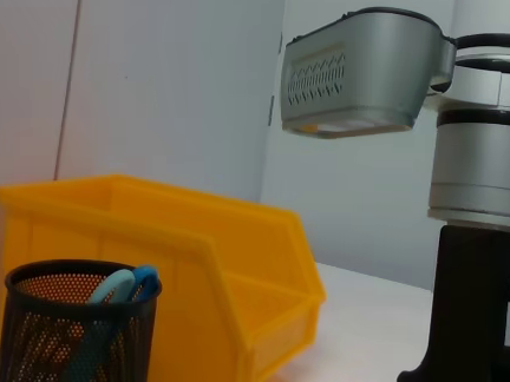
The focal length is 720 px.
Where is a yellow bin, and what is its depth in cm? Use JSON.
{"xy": [249, 276], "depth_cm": 58.9}
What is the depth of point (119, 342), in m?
0.369
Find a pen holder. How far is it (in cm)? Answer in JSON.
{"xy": [58, 340], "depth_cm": 35.7}
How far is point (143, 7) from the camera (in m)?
0.688
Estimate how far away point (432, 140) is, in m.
0.931
